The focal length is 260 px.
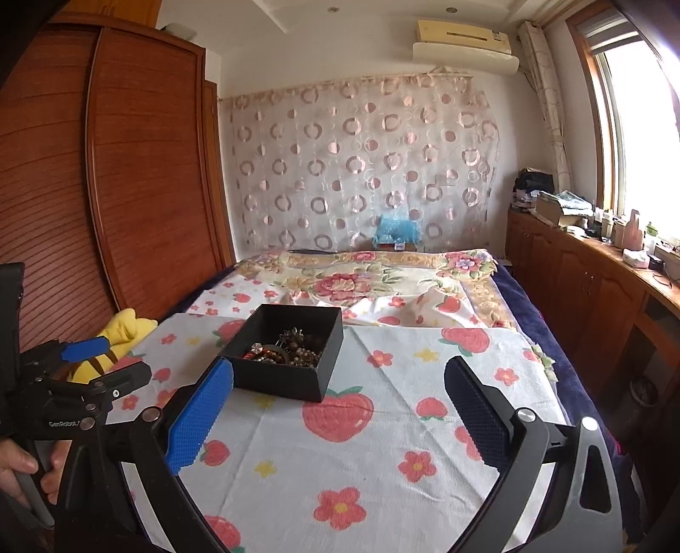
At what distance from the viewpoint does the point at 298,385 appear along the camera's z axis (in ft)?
0.891

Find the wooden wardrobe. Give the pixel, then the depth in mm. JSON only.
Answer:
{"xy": [128, 170], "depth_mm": 691}

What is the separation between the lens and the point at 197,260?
1.195 meters

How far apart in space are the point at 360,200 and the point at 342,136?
21.86 inches

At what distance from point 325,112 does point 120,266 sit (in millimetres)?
1815

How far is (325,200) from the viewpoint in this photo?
2.072 metres

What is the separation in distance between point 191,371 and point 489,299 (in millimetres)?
1056

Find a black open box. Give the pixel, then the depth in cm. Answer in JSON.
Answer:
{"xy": [276, 377], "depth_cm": 27.3}

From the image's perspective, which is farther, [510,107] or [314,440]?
[510,107]

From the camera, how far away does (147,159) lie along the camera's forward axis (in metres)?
0.778

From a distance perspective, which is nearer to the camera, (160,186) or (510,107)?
(160,186)

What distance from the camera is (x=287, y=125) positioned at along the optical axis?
1835 mm

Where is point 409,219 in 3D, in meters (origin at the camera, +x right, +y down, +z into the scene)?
(0.574, -0.546, 2.036)

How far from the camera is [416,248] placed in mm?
1968

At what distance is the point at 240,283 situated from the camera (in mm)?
1179

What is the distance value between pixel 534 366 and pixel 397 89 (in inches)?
82.84

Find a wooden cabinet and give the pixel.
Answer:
(595, 289)

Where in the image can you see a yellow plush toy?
(115, 340)

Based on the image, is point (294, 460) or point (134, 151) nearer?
point (294, 460)

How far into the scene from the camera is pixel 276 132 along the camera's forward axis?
187.4 centimetres

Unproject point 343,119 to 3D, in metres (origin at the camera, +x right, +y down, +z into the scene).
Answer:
(0.036, -1.316, 1.759)
